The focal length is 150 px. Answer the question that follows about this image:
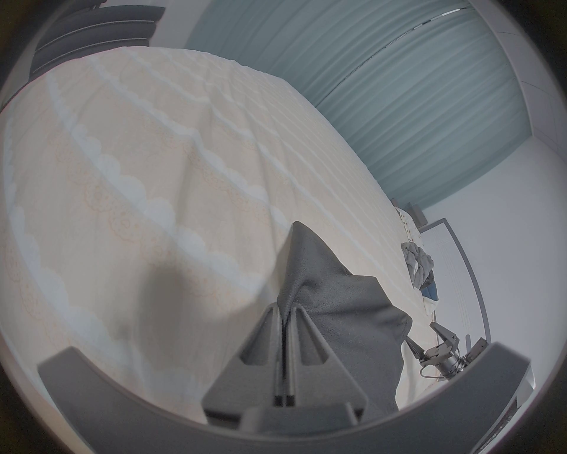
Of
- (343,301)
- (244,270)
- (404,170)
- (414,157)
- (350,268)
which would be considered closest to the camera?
(244,270)

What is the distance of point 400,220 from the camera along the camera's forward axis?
3.792ft

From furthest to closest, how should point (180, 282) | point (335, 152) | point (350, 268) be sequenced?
point (335, 152), point (350, 268), point (180, 282)

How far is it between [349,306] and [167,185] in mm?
195

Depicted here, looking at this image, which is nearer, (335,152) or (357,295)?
(357,295)

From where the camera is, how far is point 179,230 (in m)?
0.083

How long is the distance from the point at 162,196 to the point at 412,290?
0.810m

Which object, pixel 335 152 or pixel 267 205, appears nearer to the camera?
pixel 267 205

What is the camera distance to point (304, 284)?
0.121 metres

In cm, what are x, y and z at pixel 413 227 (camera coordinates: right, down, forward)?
(115.4, 0.0, 110.1)

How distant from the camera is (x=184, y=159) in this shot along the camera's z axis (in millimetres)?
103

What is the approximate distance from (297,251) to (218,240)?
0.066 m

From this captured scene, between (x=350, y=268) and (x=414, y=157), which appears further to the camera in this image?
(x=414, y=157)

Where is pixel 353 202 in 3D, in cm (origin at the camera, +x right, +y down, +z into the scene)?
(17.2, -5.9, 35.1)

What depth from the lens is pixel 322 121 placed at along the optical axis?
2.438 feet

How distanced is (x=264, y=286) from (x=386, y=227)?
59.9 cm

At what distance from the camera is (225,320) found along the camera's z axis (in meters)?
0.078

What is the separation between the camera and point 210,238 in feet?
0.311

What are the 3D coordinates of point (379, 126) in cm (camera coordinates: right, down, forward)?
(86.4, -90.6, 107.9)

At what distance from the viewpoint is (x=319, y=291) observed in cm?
12.9

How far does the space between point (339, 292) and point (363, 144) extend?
1550 millimetres

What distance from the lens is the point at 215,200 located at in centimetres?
10.9

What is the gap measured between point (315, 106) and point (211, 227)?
1513mm
